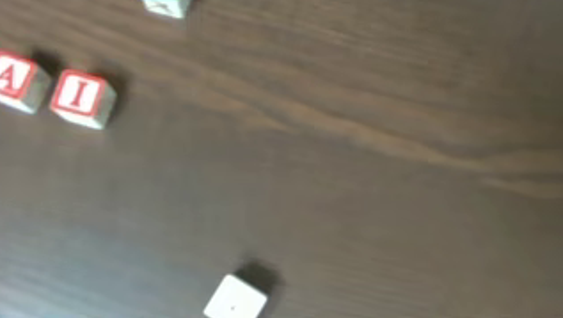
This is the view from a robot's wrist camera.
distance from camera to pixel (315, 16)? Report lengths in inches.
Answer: 17.9 inches.
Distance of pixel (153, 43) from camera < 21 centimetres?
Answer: No.
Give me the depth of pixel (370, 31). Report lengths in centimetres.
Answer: 45.3 centimetres.
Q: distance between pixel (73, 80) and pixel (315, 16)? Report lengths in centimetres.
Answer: 18.6 centimetres.
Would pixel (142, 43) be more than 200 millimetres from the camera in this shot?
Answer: Yes.
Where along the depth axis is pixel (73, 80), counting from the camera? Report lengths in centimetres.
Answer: 41.0 centimetres.
